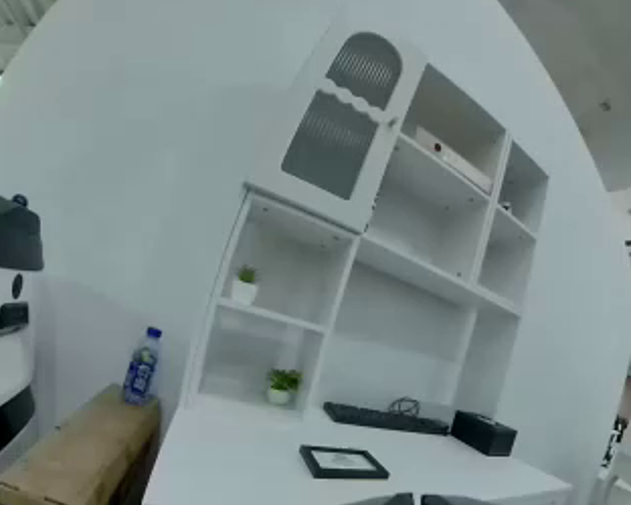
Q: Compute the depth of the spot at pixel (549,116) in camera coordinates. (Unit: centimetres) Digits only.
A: 142.3
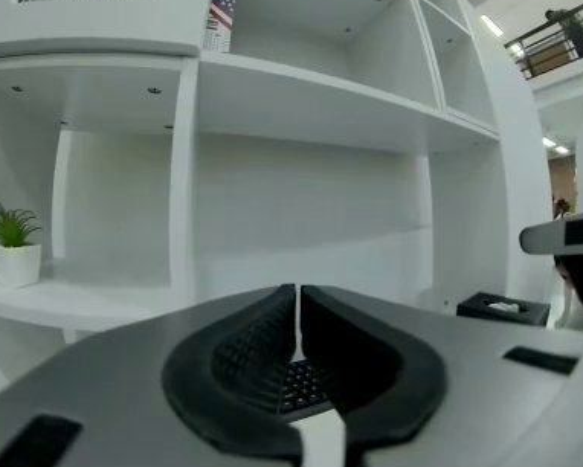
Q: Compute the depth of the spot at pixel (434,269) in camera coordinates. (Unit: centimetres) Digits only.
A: 70.2
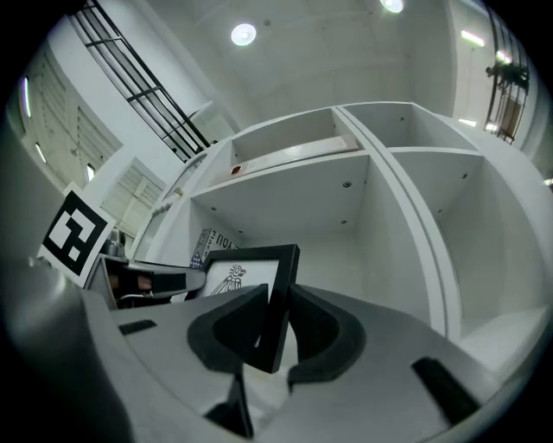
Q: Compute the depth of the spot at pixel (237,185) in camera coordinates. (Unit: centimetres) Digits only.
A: 24.7
